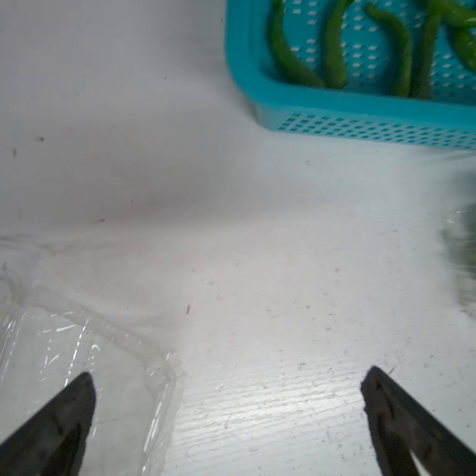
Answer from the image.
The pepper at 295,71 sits 9.3 in from the gripper's fingertips.
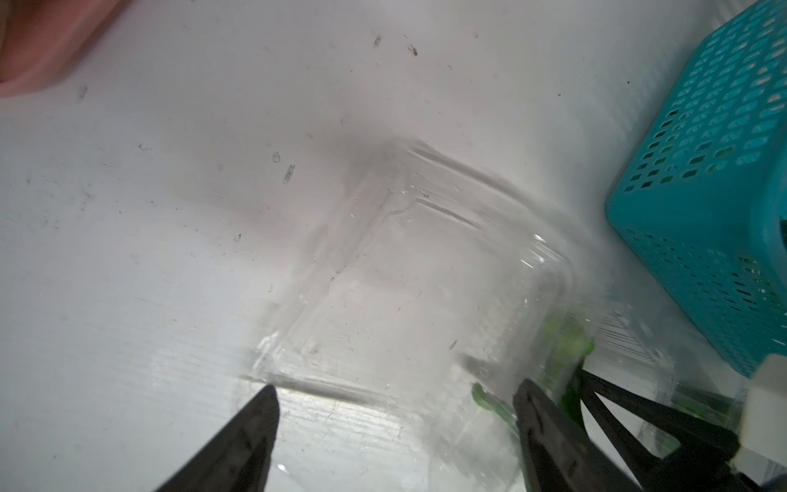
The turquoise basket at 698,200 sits 8.5 in from the gripper's fingertips.
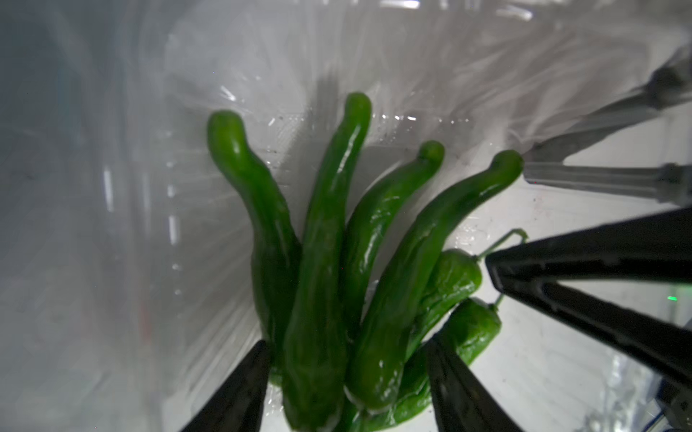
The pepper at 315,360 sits 1.0 in from the gripper's fingertips.
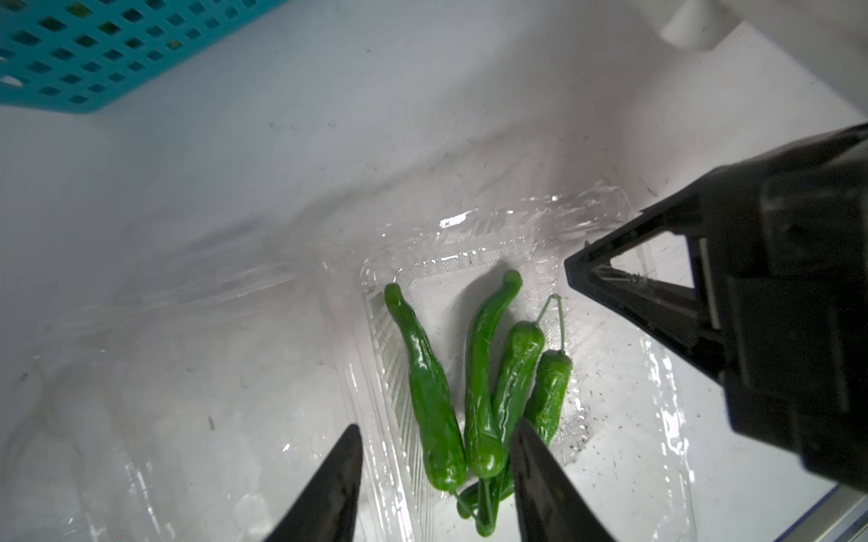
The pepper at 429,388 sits 2.3 in from the gripper's fingertips.
